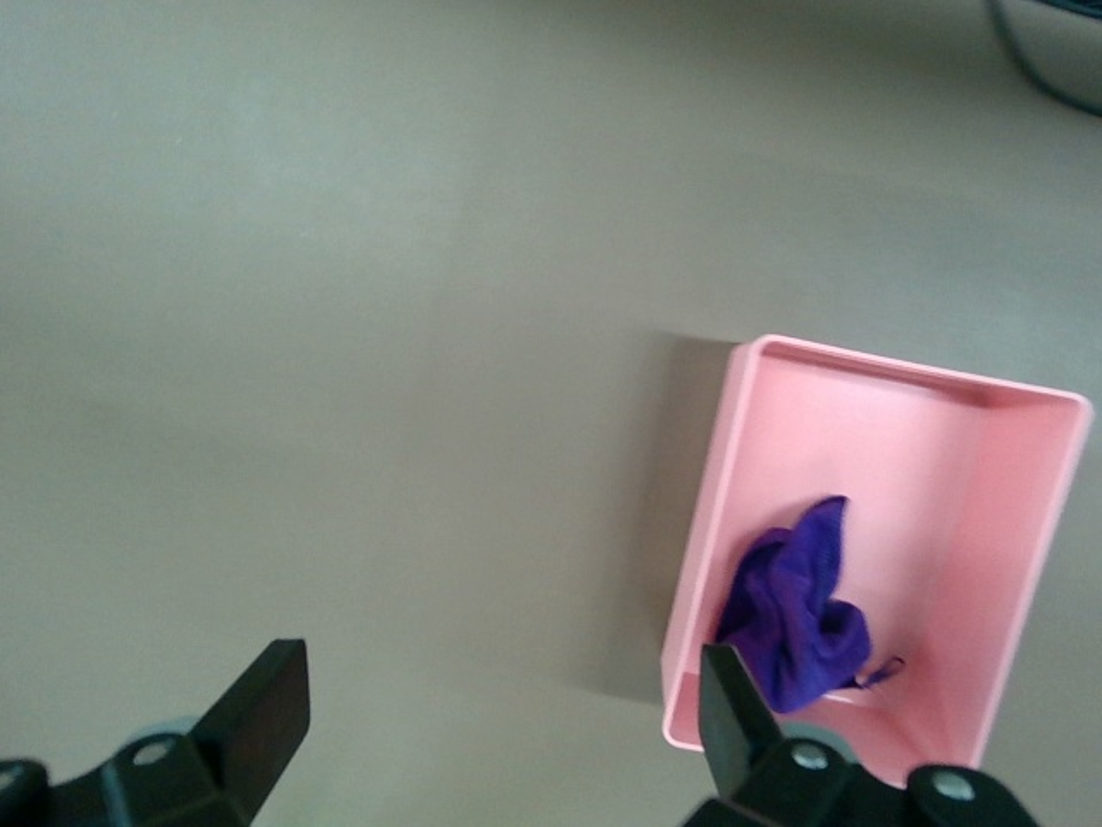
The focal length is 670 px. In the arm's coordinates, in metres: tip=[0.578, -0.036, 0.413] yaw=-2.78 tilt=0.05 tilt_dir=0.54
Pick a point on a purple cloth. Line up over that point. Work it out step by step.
Purple cloth: pixel (801, 641)
Spot straight below the gripper: (559, 426)
Offset right in the picture: about 0.185 m
Offset up in the picture: about -0.156 m
Picture right, in the arm's axes = (cos(yaw), sin(yaw)) = (cos(-2.78), sin(-2.78)) = (-0.935, -0.354)
Picture up, in the arm's axes = (-sin(yaw), cos(yaw)) = (0.354, -0.935)
Move = offset right * picture right + offset up * picture up = 0.185 * (-0.935, -0.354) + (-0.156) * (0.354, -0.935) = (-0.228, 0.080) m
Target = tip + move = (0.578, -0.036) + (-0.228, 0.080) = (0.350, 0.044) m
Distance to move = sqrt((-0.228)^2 + 0.080^2) = 0.242 m
Already lined up (within 0.02 m)? 0.242 >= 0.02, so no
